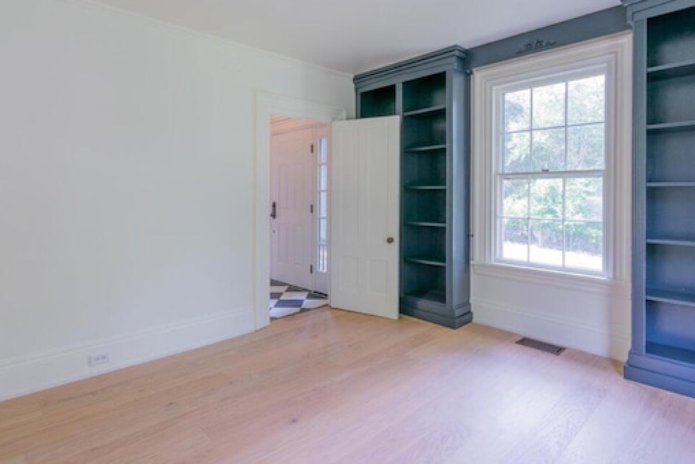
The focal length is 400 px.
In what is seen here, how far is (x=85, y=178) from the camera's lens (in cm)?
277

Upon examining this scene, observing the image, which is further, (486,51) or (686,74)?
(486,51)

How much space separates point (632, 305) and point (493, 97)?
201cm

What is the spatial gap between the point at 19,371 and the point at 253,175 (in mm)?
2094

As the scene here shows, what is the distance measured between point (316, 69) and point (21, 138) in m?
2.56

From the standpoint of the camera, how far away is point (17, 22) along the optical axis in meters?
2.45

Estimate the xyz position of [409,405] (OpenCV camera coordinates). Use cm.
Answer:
(37, 101, 242)

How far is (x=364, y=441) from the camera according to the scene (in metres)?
2.10

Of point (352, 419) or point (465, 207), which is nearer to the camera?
point (352, 419)

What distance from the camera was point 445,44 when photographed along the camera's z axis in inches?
138

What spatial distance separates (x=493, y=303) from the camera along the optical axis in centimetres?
374

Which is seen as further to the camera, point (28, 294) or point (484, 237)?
point (484, 237)

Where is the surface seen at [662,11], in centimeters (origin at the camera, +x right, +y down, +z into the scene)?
(197, -138, 242)

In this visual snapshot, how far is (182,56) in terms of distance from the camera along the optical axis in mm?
3134

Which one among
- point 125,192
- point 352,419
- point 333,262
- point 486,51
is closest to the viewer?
point 352,419

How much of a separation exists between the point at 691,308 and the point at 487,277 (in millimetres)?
1464

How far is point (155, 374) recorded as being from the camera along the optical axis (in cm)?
290

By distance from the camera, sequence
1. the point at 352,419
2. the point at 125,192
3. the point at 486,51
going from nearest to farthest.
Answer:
the point at 352,419, the point at 125,192, the point at 486,51

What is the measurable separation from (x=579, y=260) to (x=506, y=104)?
1473 mm

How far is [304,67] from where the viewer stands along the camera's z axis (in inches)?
156

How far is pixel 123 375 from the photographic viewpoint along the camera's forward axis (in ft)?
9.44

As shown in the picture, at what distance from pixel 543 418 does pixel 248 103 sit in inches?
126

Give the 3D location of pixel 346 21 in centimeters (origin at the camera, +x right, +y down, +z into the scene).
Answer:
(0, -161, 299)
